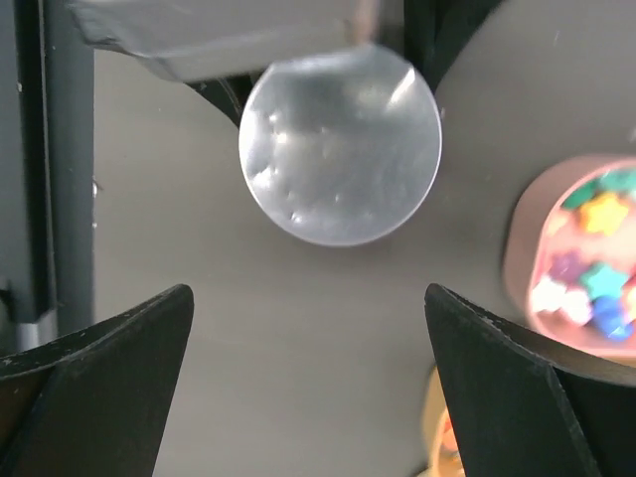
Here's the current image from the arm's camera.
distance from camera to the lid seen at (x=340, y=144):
0.155 meters.
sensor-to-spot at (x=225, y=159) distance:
0.224 meters.
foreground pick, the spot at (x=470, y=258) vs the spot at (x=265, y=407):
The spot at (x=470, y=258).
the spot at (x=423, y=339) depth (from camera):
0.254 meters.
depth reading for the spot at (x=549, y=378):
0.073 meters.
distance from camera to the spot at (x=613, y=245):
0.226 meters.
